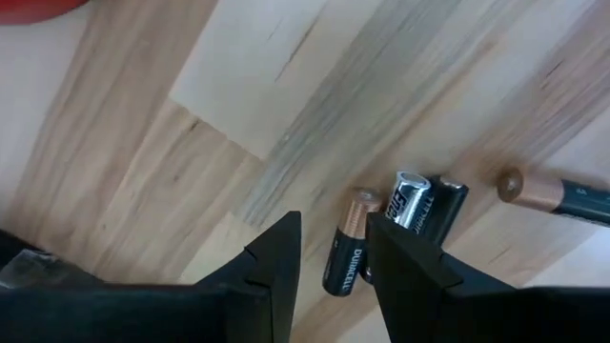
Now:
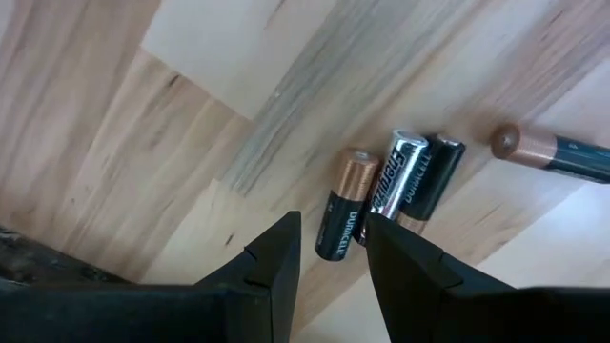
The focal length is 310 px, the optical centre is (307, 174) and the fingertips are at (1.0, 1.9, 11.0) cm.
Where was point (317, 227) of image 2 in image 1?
[324, 263]
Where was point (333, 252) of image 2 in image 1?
[339, 287]
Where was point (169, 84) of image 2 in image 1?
[191, 128]
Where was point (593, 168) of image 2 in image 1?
[606, 213]
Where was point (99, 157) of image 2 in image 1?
[129, 190]
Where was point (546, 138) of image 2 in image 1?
[552, 183]
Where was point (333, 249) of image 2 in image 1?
[339, 284]
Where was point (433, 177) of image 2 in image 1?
[437, 218]
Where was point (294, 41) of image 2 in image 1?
[302, 91]
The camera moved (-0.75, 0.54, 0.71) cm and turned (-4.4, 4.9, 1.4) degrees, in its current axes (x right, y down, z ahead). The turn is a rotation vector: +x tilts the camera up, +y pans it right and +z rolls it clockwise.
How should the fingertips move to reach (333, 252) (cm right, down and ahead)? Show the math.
Match in image 1: (339, 287)
Lens distortion: small
Corrected for the turn = (339, 287) rotated by (4.4, -4.9, -1.4) degrees = (314, 260)
Parallax in x = 314 - 333 = -19 px
Pixels from centre = 314 - 307 = 7 px
Depth = (focal length * move right - pixels from centre * move ahead) / parallax = (310 * (-0.75) - 7 * 0.71) / (-19) = (-232.5 - 4.97) / (-19) = -237.47 / (-19) = 12.5 cm
Right of the camera = (x - centre x) * depth / focal length = (333 - 307) * 12.5 / 310 = 1.0 cm
Down from the camera = (y - centre y) * depth / focal length = (252 - 174) * 12.5 / 310 = 3.1 cm
Offset = (right, down, depth) - fingertips = (1.0, 3.1, 12.5) - (1.0, 1.9, 11.0) = (0.0, 1.2, 1.5) cm
Between the fingers? maybe
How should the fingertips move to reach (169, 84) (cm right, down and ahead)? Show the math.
Match in image 1: (191, 128)
Lens distortion: small
Corrected for the turn = (191, 128) rotated by (4.4, -4.9, -1.4) degrees = (156, 104)
Parallax in y = 104 - 84 = 20 px
Pixels from centre = 104 - 174 = -70 px
Depth = (focal length * move down - pixels from centre * move ahead) / parallax = (310 * 0.54 - (-70) * 0.71) / 20 = (167.4 - (-49.7)) / 20 = 217.1 / 20 = 10.9 cm
Right of the camera = (x - centre x) * depth / focal length = (169 - 307) * 10.9 / 310 = -4.9 cm
Down from the camera = (y - centre y) * depth / focal length = (84 - 174) * 10.9 / 310 = -3.2 cm
Offset = (right, down, depth) - fingertips = (-4.9, -3.2, 10.9) - (1.0, 1.9, 11.0) = (-5.9, -5.1, -0.1) cm
Between the fingers? no
